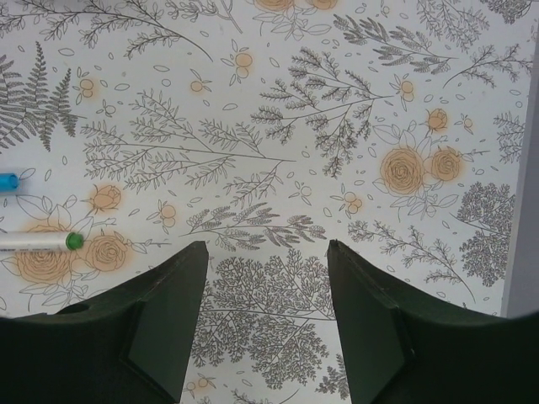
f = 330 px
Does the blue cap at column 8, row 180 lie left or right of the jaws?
left

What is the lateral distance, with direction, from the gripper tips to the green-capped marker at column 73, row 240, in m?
left by 0.135 meters

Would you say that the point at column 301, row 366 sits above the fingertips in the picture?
no

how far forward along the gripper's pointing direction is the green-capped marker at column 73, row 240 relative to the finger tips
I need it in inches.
1.8 inches

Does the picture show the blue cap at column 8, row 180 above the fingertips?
yes

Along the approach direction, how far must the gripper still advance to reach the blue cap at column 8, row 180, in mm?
72 millimeters

